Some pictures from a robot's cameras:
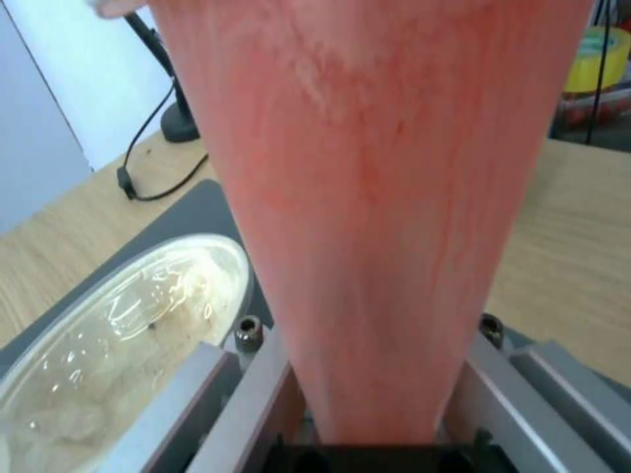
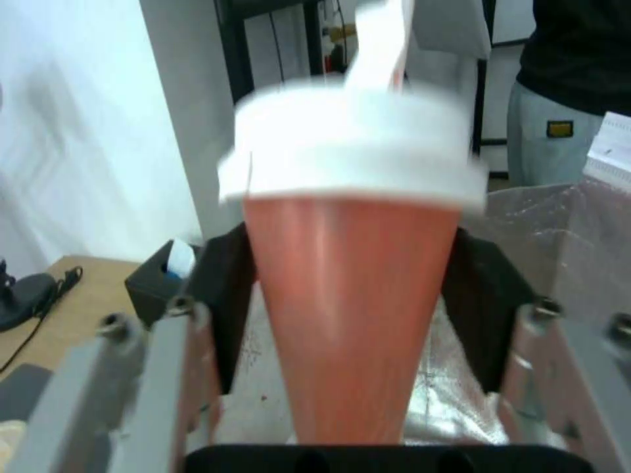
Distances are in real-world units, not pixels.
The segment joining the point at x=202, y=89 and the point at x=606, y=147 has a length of 69 cm.
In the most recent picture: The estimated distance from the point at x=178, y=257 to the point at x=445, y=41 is 141 cm.
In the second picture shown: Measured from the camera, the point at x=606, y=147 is 22 cm away.
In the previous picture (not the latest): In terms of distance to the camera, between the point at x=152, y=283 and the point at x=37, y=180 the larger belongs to the point at x=37, y=180.
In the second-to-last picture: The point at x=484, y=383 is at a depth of 7 cm.
